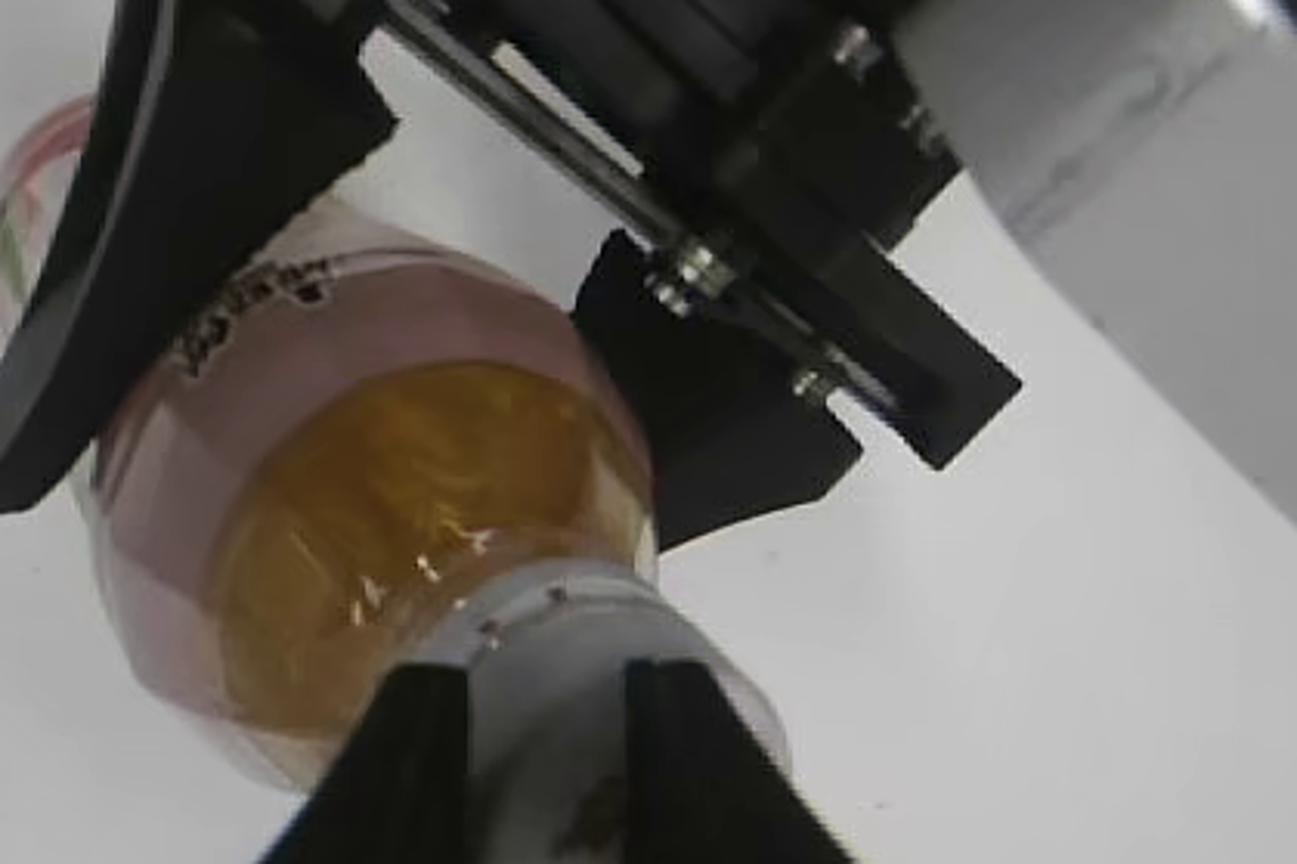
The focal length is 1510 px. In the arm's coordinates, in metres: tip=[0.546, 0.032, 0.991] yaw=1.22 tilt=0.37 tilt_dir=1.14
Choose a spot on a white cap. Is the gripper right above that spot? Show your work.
White cap: pixel (564, 809)
Going straight down, the gripper lands at: (552, 789)
Error right in the image ≈ -0.002 m
Error up in the image ≈ 0.005 m
Image right, in the arm's axes = (cos(yaw), sin(yaw)) = (cos(1.22), sin(1.22)) = (0.344, 0.939)
Image up, in the arm's axes = (-sin(yaw), cos(yaw)) = (-0.939, 0.344)
Move = error right · image right + error up · image up = -0.002 · (0.344, 0.939) + 0.005 · (-0.939, 0.344) = (-0.005, 0.000) m
Goal = tip + move = (0.546, 0.032) + (-0.005, 0.000) = (0.541, 0.032) m
Length of the move = √((-0.005)² + 0.000²) = 0.005 m
Lined up (within 0.02 m)? 0.005 < 0.02, so yes
